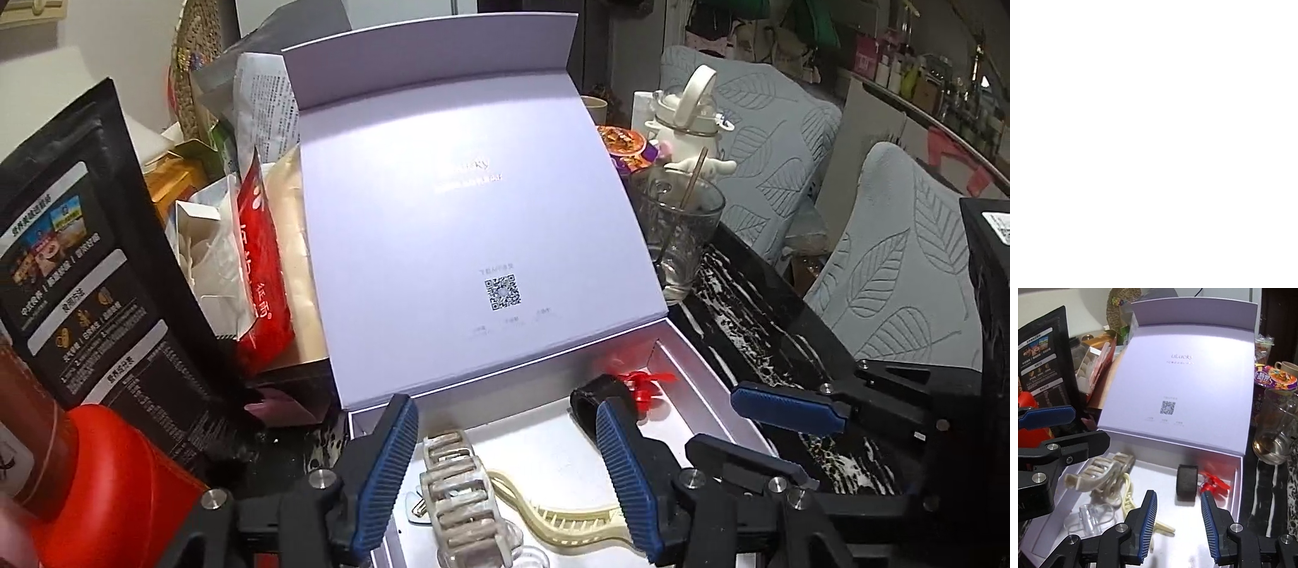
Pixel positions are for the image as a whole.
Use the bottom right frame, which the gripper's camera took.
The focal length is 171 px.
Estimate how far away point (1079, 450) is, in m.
0.093
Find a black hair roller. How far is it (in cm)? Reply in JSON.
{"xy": [1186, 482], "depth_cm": 20.0}
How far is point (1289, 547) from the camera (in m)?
0.058
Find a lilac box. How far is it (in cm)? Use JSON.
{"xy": [1239, 479], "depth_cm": 18.5}
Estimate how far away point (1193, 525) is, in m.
0.198
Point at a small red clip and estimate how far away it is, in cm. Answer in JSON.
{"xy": [1213, 482], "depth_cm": 21.8}
